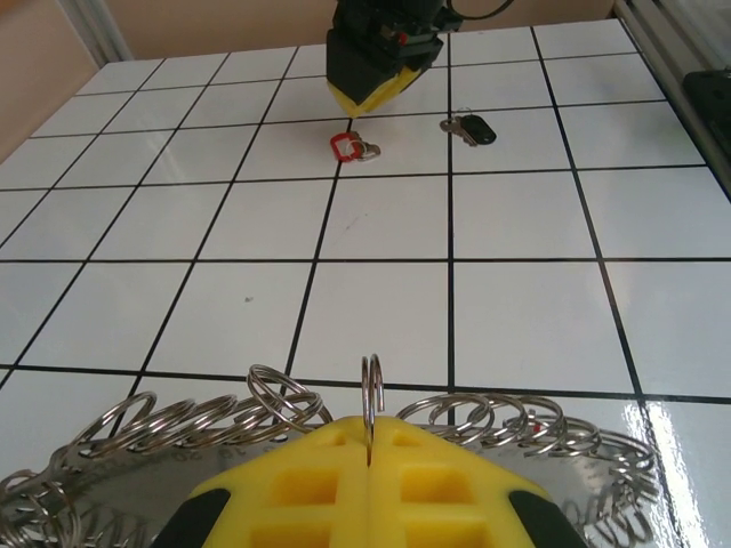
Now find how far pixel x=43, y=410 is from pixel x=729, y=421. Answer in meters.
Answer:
0.396
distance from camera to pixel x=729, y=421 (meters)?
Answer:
0.228
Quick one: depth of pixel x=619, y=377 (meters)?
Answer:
0.251
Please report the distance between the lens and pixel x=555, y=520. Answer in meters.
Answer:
0.058
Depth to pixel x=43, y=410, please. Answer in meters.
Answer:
0.287
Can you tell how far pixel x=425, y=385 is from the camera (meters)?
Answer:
0.263
